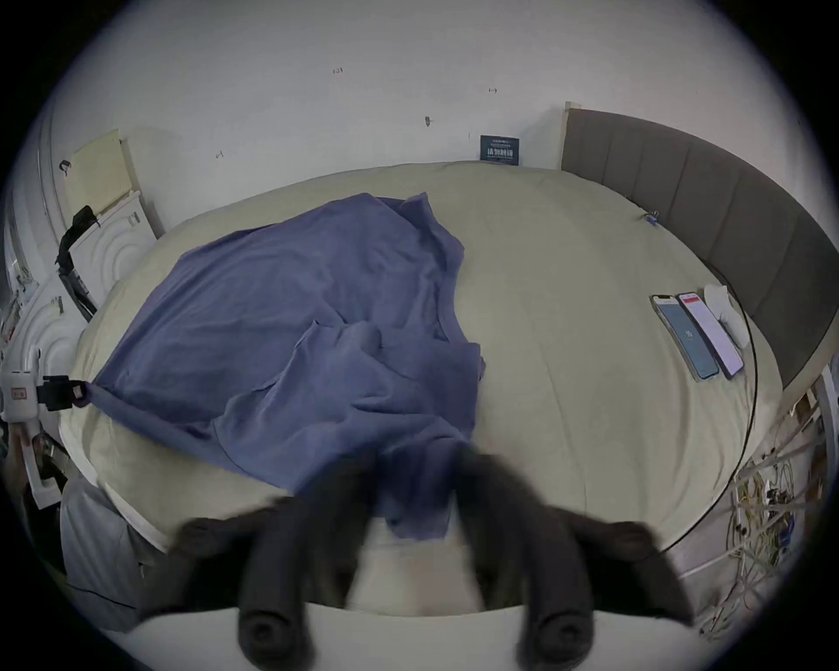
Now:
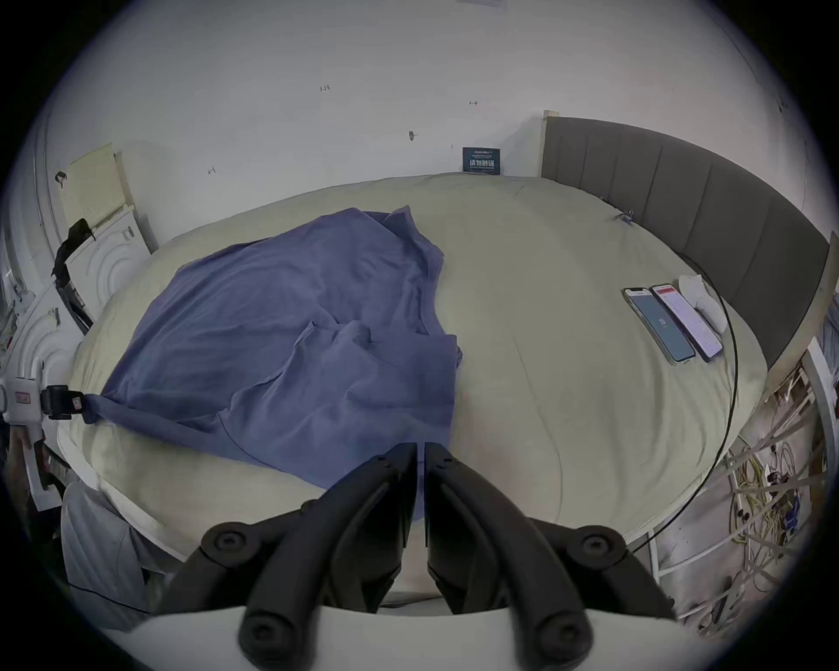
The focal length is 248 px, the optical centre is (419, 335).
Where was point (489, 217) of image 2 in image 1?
[511, 209]
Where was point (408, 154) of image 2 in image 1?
[423, 140]
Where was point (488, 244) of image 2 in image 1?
[511, 238]
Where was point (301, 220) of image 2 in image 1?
[310, 206]
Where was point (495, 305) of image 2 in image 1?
[521, 308]
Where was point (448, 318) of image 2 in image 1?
[470, 319]
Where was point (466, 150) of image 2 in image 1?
[484, 138]
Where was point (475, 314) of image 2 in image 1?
[499, 317]
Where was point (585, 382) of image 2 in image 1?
[615, 400]
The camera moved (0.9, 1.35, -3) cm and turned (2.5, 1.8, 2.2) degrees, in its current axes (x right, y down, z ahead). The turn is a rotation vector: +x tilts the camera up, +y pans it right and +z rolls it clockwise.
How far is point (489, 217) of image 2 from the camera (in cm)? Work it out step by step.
Match in image 1: (511, 209)
Lens distortion: too large to triangulate
Estimated depth ≈ 45.8 cm
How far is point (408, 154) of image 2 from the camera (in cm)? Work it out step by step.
Match in image 1: (423, 140)
Lens distortion: too large to triangulate
Estimated depth ≈ 87.9 cm
